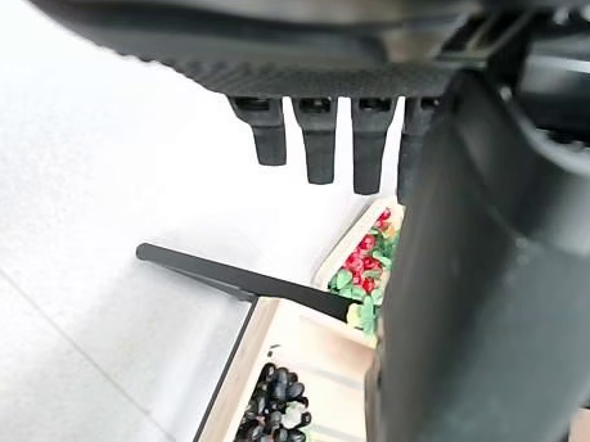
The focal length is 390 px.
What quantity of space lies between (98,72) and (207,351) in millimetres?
599

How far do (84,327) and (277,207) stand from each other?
505 mm

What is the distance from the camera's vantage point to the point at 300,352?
46.5 centimetres

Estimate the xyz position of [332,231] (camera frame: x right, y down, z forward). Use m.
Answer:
(0.124, 0.035, 1.260)

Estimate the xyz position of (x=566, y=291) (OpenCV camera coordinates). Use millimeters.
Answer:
(34, 9, 45)

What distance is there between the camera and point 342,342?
0.442m

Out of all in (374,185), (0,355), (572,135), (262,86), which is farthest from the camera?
(0,355)

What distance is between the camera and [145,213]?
767mm

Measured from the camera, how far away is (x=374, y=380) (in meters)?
0.077

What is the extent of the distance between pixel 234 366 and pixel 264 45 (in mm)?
496

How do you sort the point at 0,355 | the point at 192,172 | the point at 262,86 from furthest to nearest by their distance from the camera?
the point at 192,172 > the point at 0,355 > the point at 262,86

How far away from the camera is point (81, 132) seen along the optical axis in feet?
2.205

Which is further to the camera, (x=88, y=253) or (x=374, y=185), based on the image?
(x=88, y=253)

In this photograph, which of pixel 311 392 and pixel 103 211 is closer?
pixel 311 392

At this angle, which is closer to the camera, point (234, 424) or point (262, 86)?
point (262, 86)

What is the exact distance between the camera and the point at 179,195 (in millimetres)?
818

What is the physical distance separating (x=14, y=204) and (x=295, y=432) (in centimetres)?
51.1

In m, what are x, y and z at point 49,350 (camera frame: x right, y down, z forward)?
(-0.386, 0.205, 0.666)

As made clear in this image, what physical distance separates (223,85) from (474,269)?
6.0 centimetres

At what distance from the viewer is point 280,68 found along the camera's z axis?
0.070 m

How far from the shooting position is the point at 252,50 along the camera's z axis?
2.30 inches

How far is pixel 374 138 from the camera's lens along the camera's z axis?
150 mm

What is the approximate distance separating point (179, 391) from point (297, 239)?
479 millimetres
